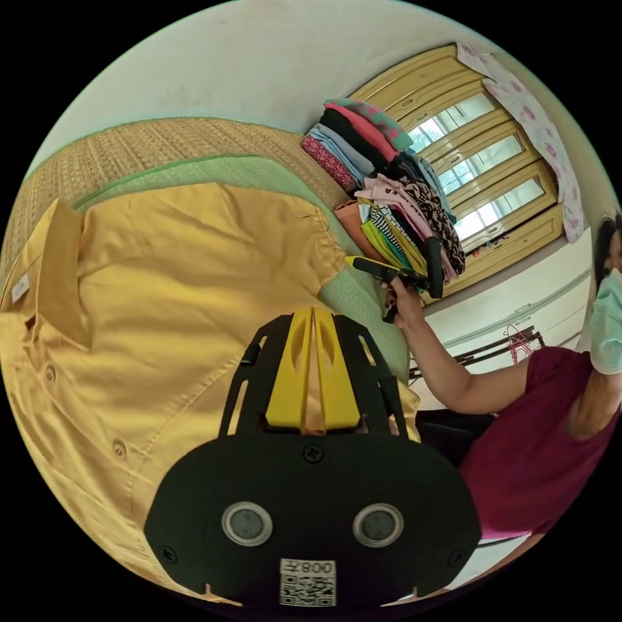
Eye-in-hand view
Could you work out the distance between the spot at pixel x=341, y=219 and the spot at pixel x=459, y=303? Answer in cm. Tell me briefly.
Roughly 153.3 centimeters.

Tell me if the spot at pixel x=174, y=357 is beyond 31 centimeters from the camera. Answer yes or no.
No.

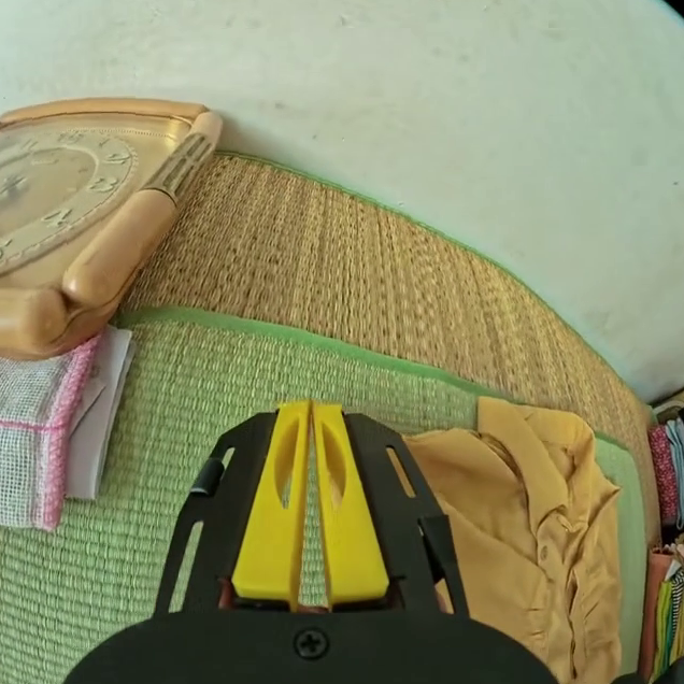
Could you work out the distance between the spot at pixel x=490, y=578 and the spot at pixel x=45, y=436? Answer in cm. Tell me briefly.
Roughly 34.8 centimeters.

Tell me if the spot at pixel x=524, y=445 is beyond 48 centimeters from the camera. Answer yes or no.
No.

